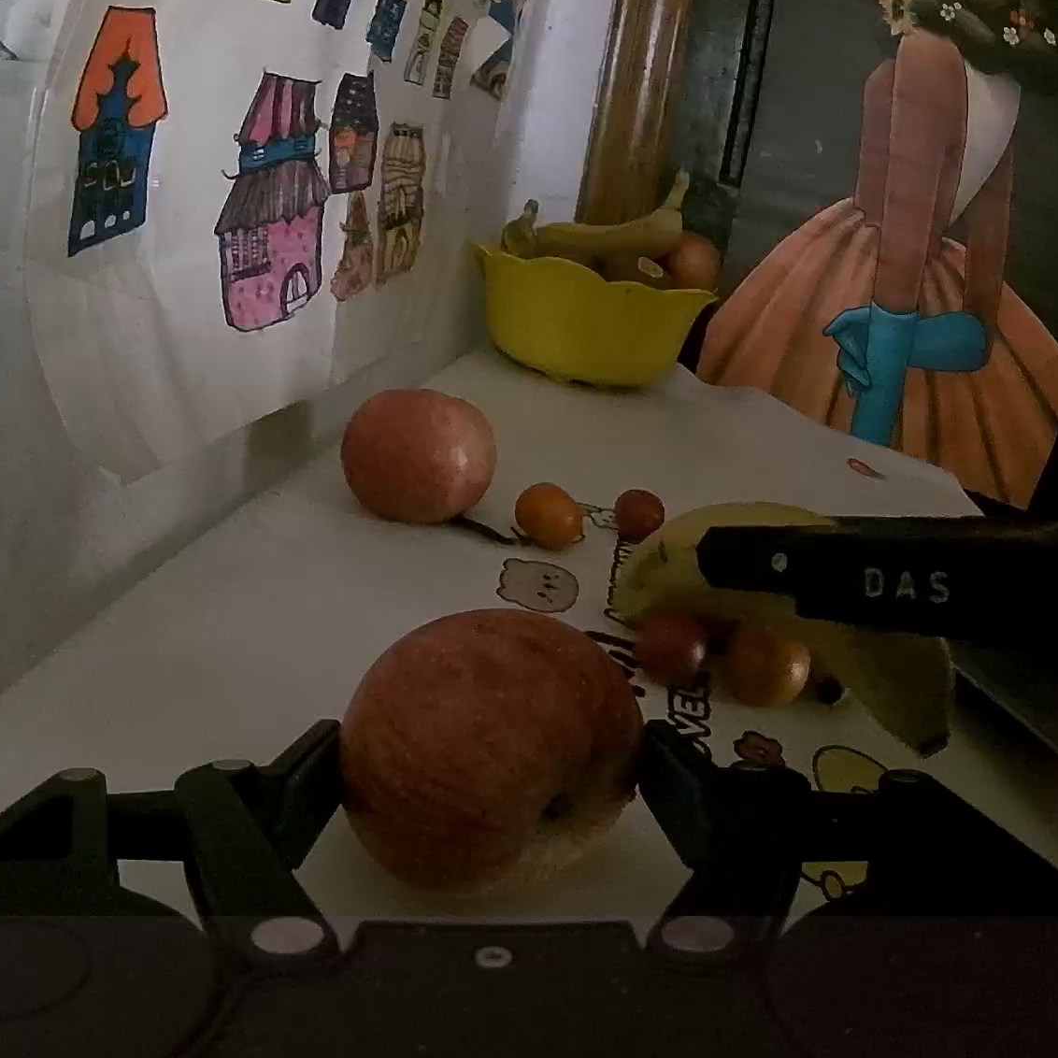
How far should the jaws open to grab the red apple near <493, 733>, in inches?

2.3 inches

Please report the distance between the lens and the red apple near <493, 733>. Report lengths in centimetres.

11.6 centimetres

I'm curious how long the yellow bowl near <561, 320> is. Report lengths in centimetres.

16.4 centimetres

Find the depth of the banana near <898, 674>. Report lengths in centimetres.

16.5 centimetres

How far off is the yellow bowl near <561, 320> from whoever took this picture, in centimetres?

51.3 centimetres

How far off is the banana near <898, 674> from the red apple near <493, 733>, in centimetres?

12.1 centimetres

